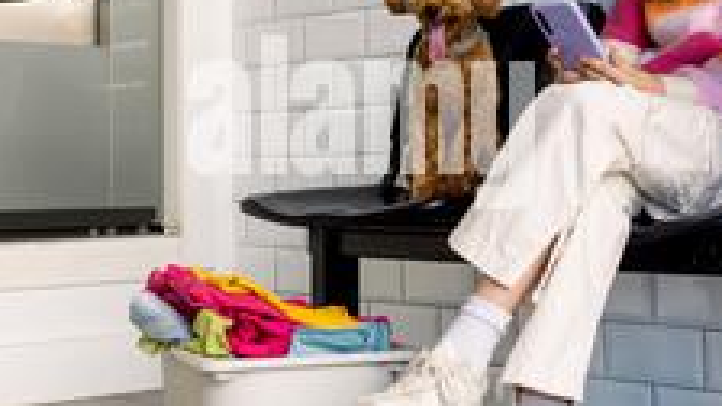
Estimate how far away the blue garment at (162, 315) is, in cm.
193.7
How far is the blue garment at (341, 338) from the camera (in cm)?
186.6
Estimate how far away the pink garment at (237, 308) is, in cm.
184.7
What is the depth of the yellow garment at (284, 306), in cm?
192.3
